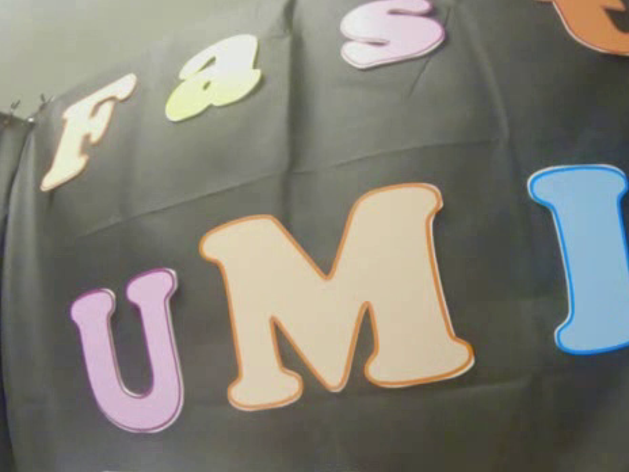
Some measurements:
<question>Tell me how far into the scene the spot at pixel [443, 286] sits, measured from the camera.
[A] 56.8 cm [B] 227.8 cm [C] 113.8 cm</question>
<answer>[A]</answer>
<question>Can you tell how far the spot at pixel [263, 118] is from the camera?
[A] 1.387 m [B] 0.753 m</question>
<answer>[B]</answer>
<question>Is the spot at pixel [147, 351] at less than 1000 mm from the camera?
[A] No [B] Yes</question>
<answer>[B]</answer>
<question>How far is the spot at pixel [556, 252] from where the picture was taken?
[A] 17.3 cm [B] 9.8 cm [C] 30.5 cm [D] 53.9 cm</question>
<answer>[D]</answer>
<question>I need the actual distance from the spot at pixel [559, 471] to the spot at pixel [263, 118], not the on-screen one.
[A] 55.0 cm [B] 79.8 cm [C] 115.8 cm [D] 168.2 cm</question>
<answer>[B]</answer>
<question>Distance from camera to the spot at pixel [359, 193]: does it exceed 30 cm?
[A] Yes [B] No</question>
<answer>[A]</answer>
